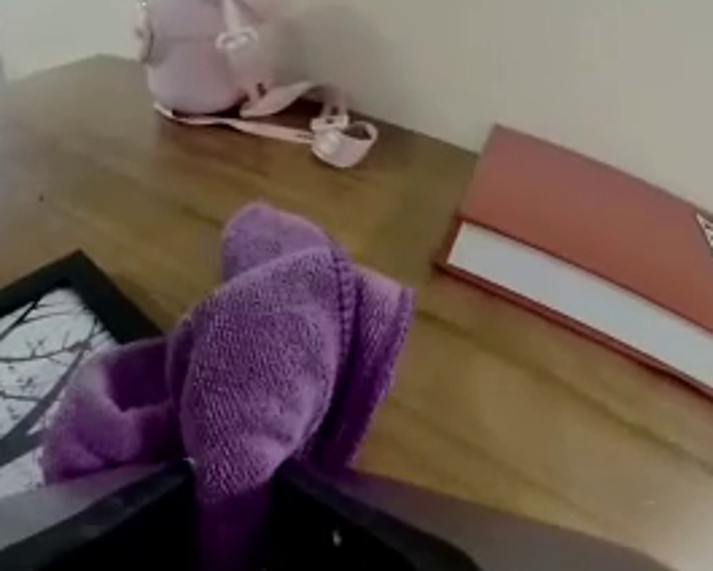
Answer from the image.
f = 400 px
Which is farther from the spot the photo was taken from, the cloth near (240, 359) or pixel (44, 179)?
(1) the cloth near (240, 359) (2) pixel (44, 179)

2

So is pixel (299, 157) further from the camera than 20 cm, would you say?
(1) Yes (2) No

1

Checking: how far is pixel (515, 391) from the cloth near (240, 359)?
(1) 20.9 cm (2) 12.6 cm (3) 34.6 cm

2

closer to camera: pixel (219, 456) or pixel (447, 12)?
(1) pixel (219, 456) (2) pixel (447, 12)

1

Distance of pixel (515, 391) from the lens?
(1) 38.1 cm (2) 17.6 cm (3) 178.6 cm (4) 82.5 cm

2

